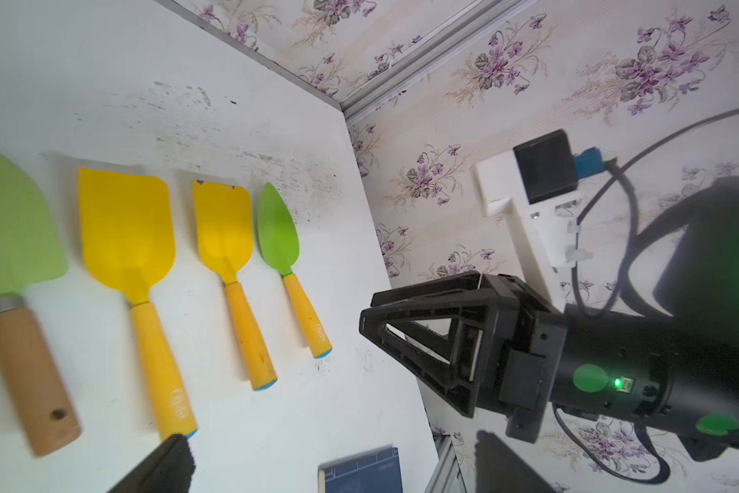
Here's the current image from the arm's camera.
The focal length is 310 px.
The length of the wooden handle at <38, 391> is what? Tell me briefly.
Around 3.2 inches long.
What is the distance between the green blade at <278, 235> and the wooden handle at <38, 391>, measured point to point? Tell me briefly.
Looks like 10.5 inches.
